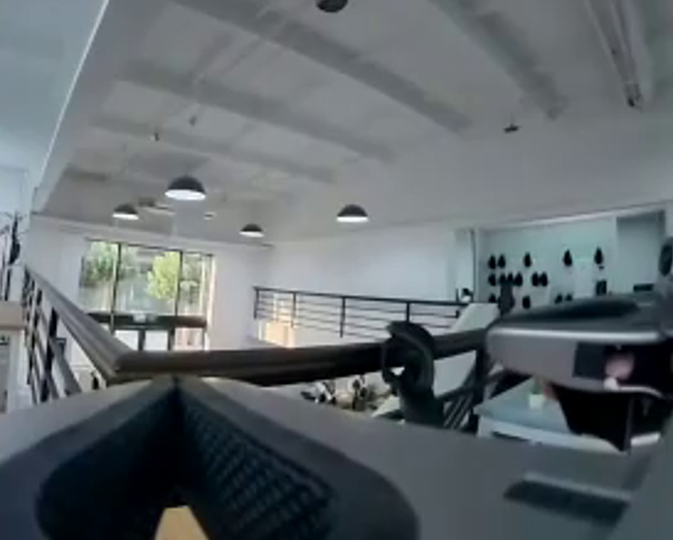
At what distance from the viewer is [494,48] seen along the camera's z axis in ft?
12.08

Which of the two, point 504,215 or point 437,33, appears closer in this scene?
point 437,33

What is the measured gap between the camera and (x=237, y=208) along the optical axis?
697.5 centimetres

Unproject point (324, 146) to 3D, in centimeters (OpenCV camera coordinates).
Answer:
(-11.9, -192.7, 585.9)

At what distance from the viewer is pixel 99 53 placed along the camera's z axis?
1.21m

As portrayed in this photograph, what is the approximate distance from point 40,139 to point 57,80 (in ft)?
3.15

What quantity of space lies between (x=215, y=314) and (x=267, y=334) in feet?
3.40

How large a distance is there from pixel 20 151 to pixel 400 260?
6.25 meters

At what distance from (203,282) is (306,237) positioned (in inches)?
82.82

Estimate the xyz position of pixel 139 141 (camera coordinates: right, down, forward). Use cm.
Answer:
(-281.6, -189.1, 471.9)

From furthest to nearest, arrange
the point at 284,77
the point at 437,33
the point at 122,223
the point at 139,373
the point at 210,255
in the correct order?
the point at 210,255 → the point at 122,223 → the point at 284,77 → the point at 437,33 → the point at 139,373

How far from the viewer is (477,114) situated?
5473 millimetres

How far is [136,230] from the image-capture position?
5.86 metres

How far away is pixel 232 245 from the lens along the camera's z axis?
22.570 feet

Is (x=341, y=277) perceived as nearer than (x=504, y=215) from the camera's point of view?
No

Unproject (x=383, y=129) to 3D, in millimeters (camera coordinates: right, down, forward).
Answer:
(808, -2101, 5747)

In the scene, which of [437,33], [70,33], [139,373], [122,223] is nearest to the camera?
[139,373]

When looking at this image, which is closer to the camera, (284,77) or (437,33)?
(437,33)

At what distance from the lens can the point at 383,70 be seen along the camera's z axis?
4379 mm

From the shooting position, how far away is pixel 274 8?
9.703ft

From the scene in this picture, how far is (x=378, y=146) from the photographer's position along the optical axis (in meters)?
6.27

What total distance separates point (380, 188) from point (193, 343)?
429.6 cm

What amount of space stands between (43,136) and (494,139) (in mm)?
6917
